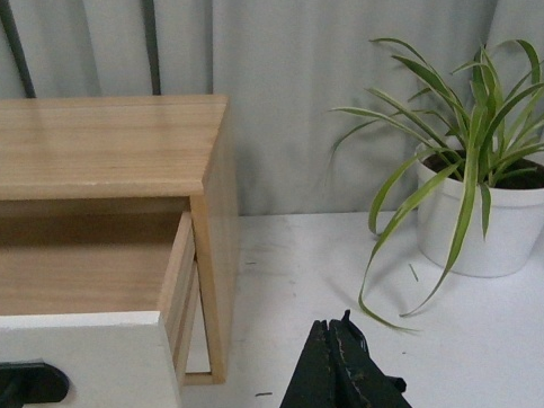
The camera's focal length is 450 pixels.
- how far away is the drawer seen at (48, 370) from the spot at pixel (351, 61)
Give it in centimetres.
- roughly 50.0 centimeters
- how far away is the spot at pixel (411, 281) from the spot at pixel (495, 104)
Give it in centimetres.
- roughly 22.5 centimeters
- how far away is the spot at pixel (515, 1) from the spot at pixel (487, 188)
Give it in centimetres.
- roughly 23.6 centimeters
